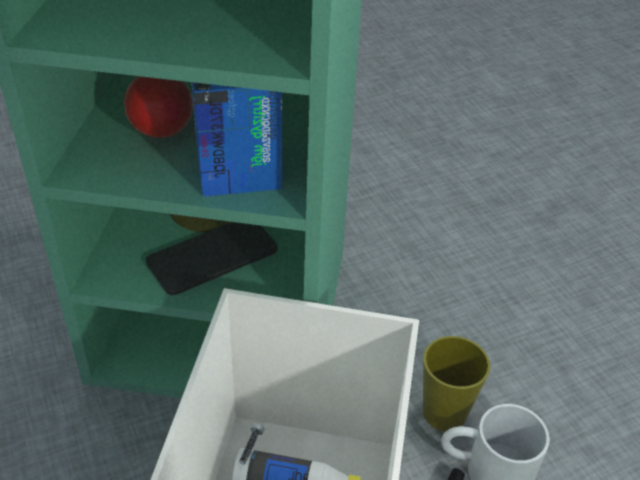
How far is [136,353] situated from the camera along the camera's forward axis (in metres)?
1.012

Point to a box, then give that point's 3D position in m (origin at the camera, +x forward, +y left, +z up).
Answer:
(238, 138), at (0.734, 0.075, 0.093)

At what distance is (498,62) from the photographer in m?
1.599

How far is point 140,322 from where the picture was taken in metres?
1.050

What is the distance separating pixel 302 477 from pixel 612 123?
36.82 inches

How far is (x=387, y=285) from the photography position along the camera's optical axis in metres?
1.135

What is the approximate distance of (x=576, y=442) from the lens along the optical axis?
37.59 inches

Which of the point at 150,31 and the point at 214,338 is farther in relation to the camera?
the point at 214,338

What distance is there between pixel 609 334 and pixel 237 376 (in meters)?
0.516

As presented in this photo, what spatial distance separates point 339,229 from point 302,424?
0.827ft

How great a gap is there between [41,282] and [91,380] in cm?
20.4

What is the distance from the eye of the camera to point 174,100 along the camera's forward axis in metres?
0.801

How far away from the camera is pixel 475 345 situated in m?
0.930

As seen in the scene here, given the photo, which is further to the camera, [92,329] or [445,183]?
[445,183]

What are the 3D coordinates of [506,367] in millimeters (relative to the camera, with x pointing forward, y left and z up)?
(1034, -241, -165)

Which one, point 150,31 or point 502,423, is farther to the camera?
point 502,423

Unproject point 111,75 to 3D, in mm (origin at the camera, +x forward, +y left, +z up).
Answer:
(919, 239, 189)

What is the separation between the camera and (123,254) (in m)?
0.926

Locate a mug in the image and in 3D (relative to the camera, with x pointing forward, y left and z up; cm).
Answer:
[507, 439], at (93.5, -21.9, -23.3)
